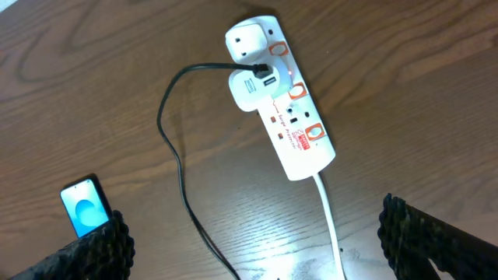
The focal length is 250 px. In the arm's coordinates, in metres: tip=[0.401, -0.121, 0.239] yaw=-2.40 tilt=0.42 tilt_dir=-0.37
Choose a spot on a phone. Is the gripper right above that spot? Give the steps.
Phone: at (83, 198)
Going straight down, the gripper lands at: (282, 157)
Gap right in the image ≈ -0.318 m
Gap up in the image ≈ -0.080 m
Image right, in the arm's axes = (cos(yaw), sin(yaw)) = (cos(-2.40), sin(-2.40)) = (-0.737, -0.675)
Image up, in the arm's axes = (-sin(yaw), cos(yaw)) = (0.675, -0.737)
Move = gap right × image right + gap up × image up = -0.318 × (-0.737, -0.675) + (-0.080) × (0.675, -0.737) = (0.180, 0.274) m
Goal = tip + move = (0.401, -0.121) + (0.180, 0.274) = (0.581, 0.153) m
Distance to move = √(0.180² + 0.274²) = 0.328 m
Lined up (within 0.02 m)? 0.328 ≥ 0.02, so no
